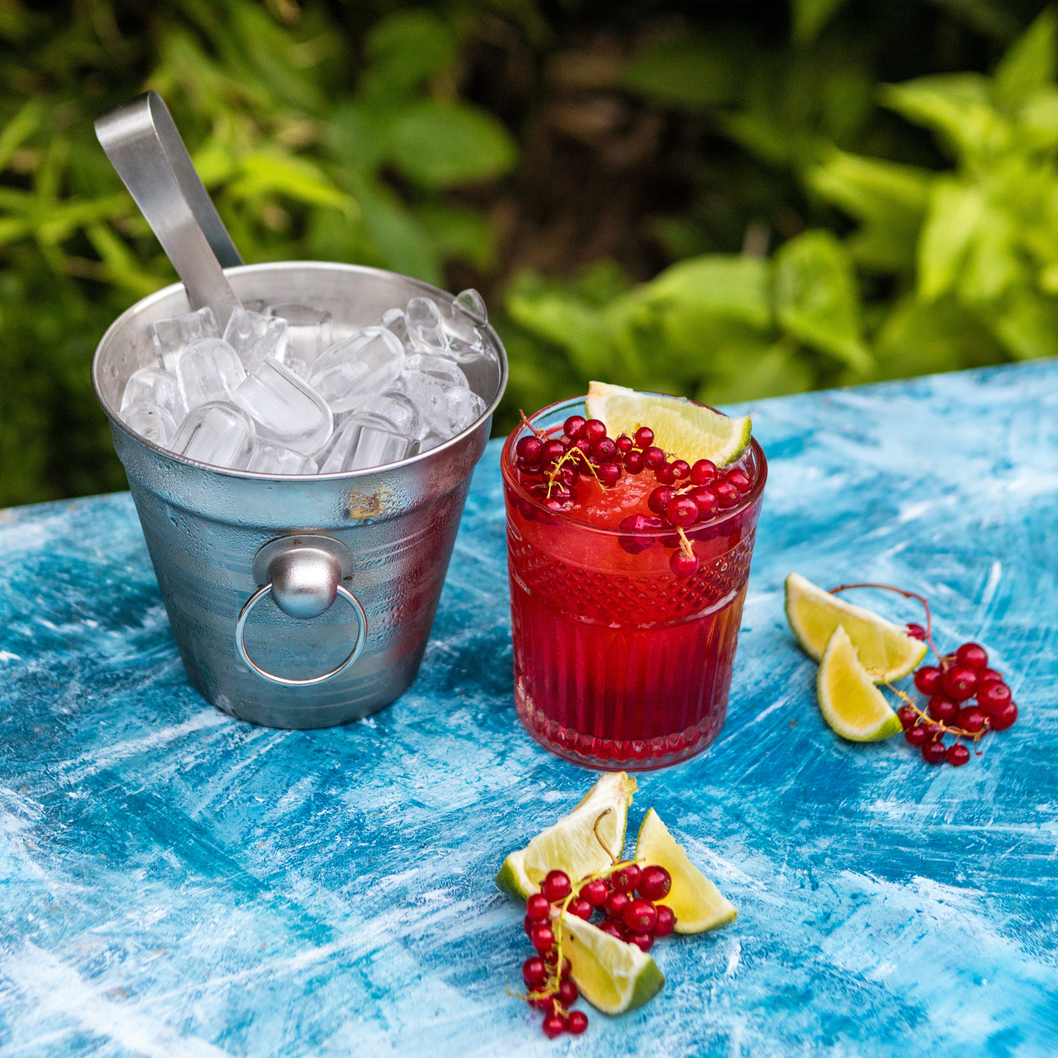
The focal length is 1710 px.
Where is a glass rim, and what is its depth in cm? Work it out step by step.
Position in the image: (650, 533)
Opposite edges: (499, 463), (758, 499)
Size in the image = √((758 − 499)² + (499 − 463)²) = 261 px
Real size ≈ 8.3 cm
Distance from the camera = focal length × real size / size in the image = 1710 × 8.3 / 261 = 54.4 cm
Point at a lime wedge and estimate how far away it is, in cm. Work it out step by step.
Position in the image: (670, 422)
Opposite edges: (587, 397), (748, 443)
Size in the image = √((748 − 587)² + (443 − 397)²) = 167 px
Real size ≈ 5.6 cm
Distance from the camera = focal length × real size / size in the image = 1710 × 5.6 / 167 = 57.3 cm
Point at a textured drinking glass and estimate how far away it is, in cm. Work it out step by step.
Position in the image: (622, 623)
Opposite edges: (581, 398), (644, 766)
Size in the image = √((644 − 581)² + (766 − 398)²) = 373 px
Real size ≈ 12.3 cm
Distance from the camera = focal length × real size / size in the image = 1710 × 12.3 / 373 = 56.4 cm
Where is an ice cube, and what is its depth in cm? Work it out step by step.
Position in the image: (367, 446)
Opposite edges: (327, 454), (416, 438)
Size in the image = √((416 − 327)² + (454 − 438)²) = 90 px
Real size ≈ 2.9 cm
Distance from the camera = focal length × real size / size in the image = 1710 × 2.9 / 90 = 55.1 cm
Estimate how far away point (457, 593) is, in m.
0.663
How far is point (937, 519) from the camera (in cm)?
70.9
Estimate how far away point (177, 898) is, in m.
0.523
